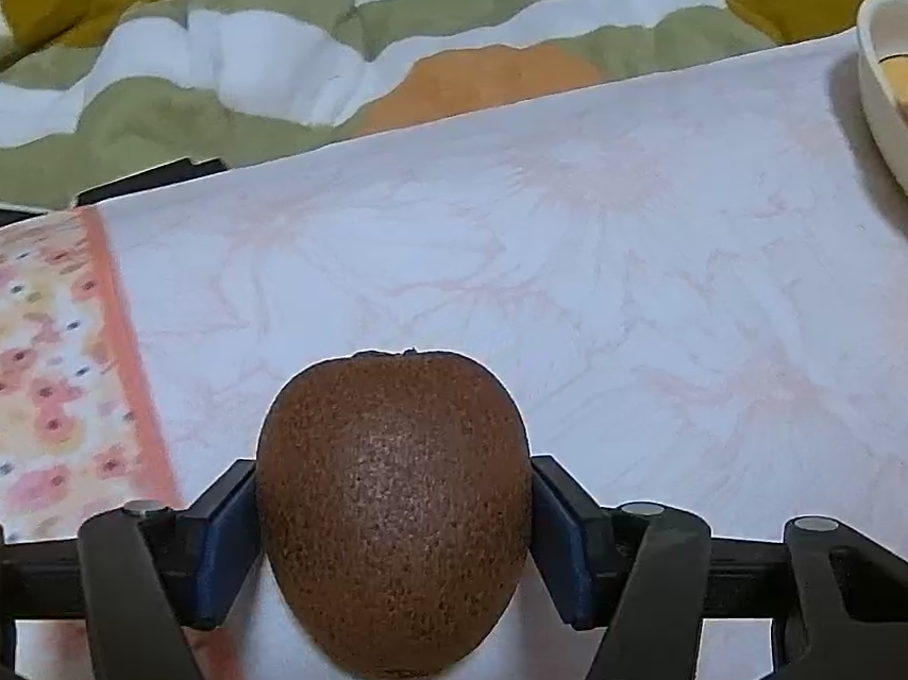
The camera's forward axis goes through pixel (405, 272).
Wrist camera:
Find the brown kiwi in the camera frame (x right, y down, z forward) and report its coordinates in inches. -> (0.0, 1.1, 5.0)
